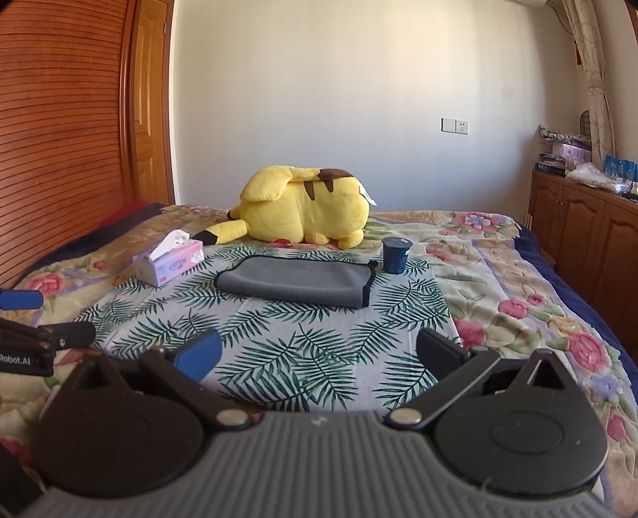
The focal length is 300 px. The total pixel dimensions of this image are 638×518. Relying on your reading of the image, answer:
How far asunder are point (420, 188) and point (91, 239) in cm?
166.5

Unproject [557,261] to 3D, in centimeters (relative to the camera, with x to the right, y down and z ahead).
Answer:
(126.7, -0.2, 121.2)

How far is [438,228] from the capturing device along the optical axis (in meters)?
0.94

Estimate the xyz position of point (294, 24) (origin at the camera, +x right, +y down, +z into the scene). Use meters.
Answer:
(-0.166, -1.463, 1.375)

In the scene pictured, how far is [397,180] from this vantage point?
1682mm

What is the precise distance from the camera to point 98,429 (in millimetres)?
42

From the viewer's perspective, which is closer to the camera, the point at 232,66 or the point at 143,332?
the point at 143,332

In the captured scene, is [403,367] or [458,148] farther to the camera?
[458,148]

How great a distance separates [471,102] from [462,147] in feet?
0.97

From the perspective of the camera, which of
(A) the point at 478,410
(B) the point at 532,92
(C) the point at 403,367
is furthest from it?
(B) the point at 532,92

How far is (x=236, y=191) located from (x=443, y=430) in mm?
2004

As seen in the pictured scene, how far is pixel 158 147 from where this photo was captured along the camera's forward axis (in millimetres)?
1678

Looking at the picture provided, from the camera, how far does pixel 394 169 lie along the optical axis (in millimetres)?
1661

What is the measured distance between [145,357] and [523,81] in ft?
6.89

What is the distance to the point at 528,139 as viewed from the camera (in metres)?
1.39

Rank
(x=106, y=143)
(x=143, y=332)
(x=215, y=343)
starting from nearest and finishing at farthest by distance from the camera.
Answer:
(x=215, y=343) → (x=143, y=332) → (x=106, y=143)

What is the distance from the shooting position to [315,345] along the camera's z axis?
1.310 feet

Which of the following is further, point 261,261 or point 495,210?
point 495,210

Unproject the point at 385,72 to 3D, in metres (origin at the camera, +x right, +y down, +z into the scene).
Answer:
(0.372, -1.101, 1.435)

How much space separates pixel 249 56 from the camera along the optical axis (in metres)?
1.50

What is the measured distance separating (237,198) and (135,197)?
3.211 ft

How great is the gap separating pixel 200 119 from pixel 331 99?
35.26 inches

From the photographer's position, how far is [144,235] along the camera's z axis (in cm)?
79.9
